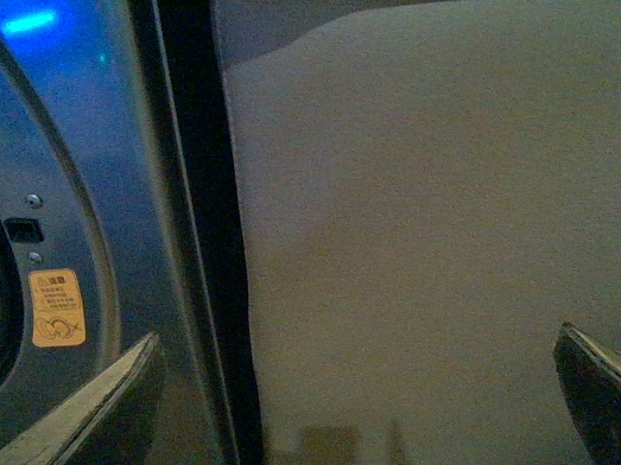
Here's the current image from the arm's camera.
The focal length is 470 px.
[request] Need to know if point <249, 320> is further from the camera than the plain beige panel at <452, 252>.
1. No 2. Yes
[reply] 2.
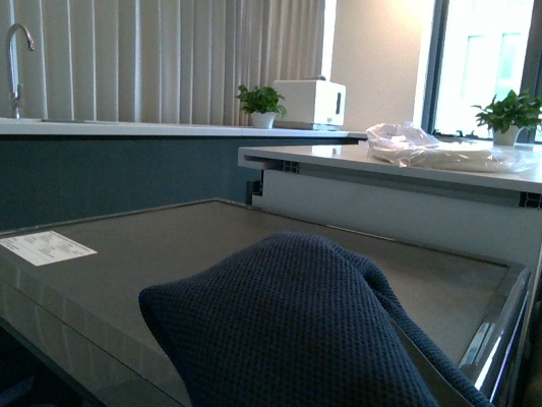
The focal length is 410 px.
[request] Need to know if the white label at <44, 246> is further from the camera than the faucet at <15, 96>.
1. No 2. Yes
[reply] 1.
